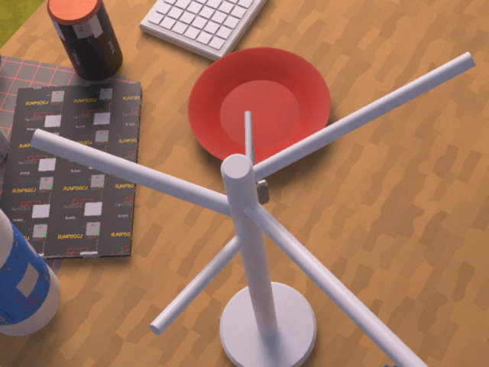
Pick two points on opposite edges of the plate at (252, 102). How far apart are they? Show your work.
Actual size: about 17.4 cm
Endpoints: (194, 134), (316, 69)
Size in the image = sqrt((316 - 194)^2 + (134 - 69)^2) = 138 px
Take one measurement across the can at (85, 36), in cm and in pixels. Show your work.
Actual size: about 6.3 cm
Endpoints: (63, 45), (111, 27)
Size in the image = sqrt((111 - 63)^2 + (45 - 27)^2) = 51 px
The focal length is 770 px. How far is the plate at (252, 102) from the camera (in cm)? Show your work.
Distance from the camera = focal length * actual size / size in the image = 770 * 17.4 / 138 = 97.1 cm
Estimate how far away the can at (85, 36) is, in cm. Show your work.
Distance from the camera = focal length * actual size / size in the image = 770 * 6.3 / 51 = 95.1 cm
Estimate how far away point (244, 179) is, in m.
0.504
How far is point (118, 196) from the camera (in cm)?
90.9
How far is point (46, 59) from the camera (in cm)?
102.9
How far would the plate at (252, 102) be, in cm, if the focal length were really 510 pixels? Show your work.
Distance from the camera = focal length * actual size / size in the image = 510 * 17.4 / 138 = 64.3 cm
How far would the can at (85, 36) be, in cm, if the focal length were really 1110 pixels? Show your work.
Distance from the camera = focal length * actual size / size in the image = 1110 * 6.3 / 51 = 137.1 cm
